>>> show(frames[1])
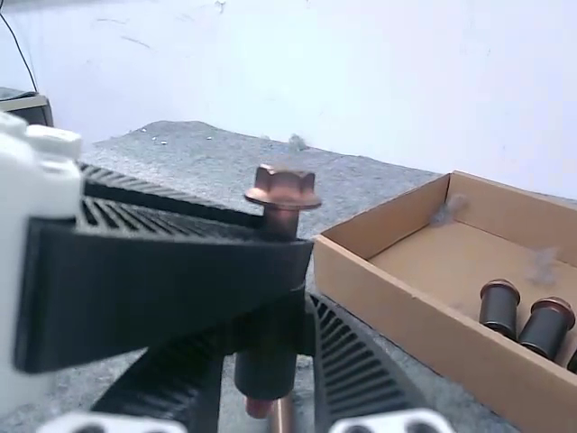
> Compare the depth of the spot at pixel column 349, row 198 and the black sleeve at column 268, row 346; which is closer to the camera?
the black sleeve at column 268, row 346
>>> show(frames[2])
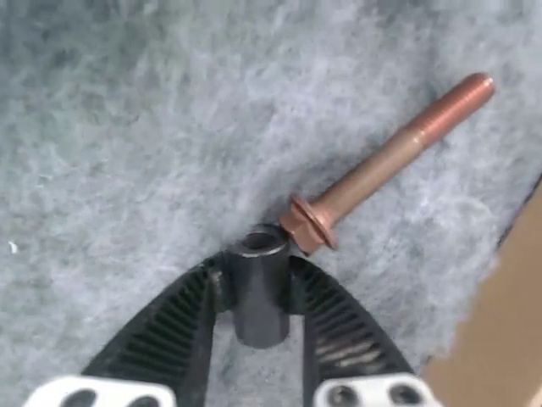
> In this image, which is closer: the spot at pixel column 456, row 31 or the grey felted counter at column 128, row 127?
the grey felted counter at column 128, row 127
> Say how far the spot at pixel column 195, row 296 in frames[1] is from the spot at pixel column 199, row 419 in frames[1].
0.024m
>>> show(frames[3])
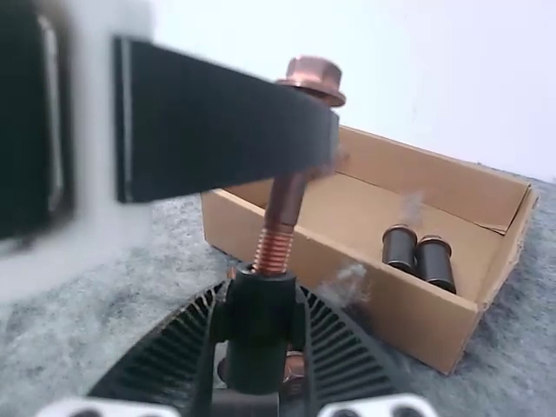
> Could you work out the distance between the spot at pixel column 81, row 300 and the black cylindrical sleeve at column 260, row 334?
0.128m
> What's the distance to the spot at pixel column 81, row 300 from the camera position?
0.199m
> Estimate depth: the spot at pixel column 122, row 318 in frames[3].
0.190m
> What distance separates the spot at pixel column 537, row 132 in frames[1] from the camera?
0.378m
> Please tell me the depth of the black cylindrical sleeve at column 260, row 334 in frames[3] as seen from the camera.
0.115m
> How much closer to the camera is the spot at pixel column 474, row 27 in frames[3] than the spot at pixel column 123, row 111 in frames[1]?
0.445m
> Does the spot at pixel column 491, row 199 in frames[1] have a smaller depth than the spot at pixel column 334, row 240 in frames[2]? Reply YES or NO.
NO
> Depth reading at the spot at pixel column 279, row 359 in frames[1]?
0.121m
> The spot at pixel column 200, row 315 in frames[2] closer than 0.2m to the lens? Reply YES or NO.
YES
